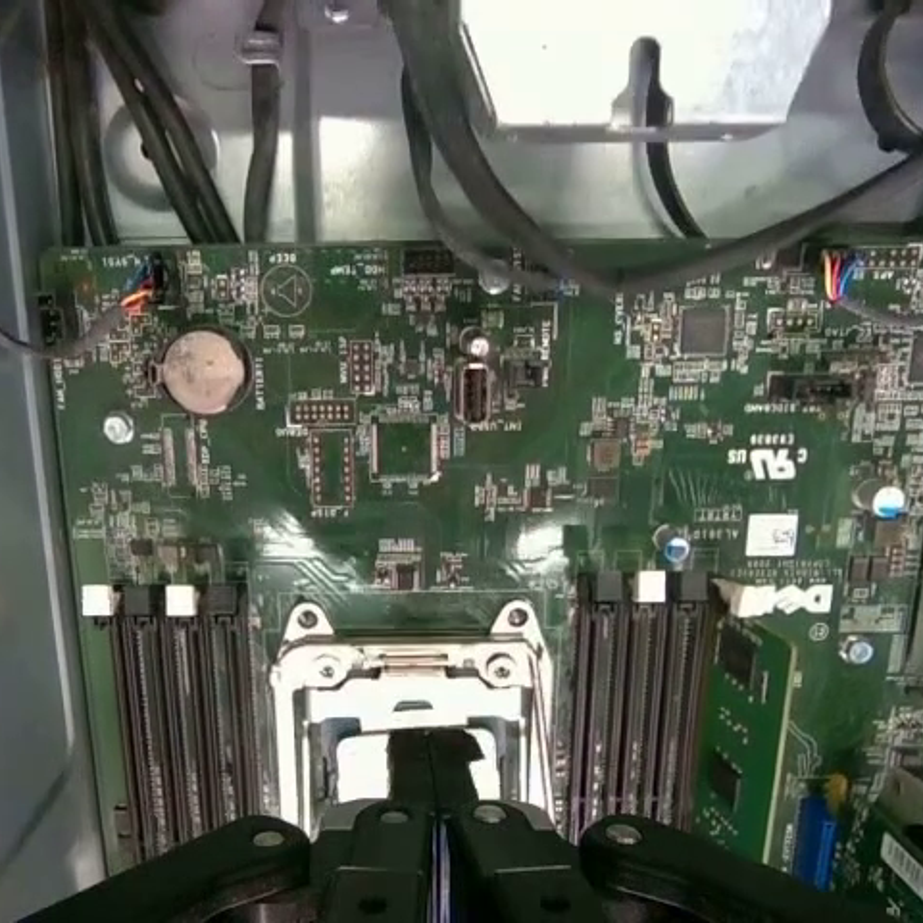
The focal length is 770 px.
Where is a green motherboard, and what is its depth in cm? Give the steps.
Pixel: (375, 433)
Edges: (71, 562), (921, 569)
Size in pixels = √((921 − 71)² + (569 − 562)²) = 850 px
Physical size ≈ 22.6 cm
Distance from the camera = focal length × physical size / size in pixels = 770 × 22.6 / 850 = 20.5 cm
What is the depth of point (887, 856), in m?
0.186
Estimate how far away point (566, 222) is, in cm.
19.4
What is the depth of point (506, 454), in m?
0.195
